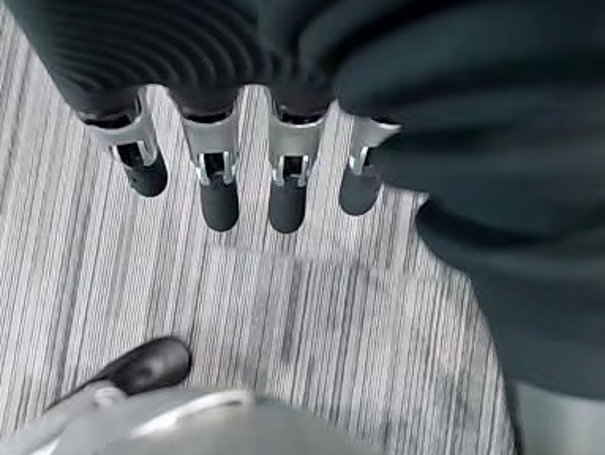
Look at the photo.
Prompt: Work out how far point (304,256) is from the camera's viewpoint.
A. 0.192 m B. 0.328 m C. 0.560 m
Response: C.

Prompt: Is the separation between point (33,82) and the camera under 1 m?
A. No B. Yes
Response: B.

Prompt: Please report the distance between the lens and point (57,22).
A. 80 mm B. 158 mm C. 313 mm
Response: A.

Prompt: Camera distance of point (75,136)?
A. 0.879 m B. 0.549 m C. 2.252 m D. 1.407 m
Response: B.

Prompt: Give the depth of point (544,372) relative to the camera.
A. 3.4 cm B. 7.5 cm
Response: B.

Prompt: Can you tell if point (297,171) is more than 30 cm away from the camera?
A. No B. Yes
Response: A.

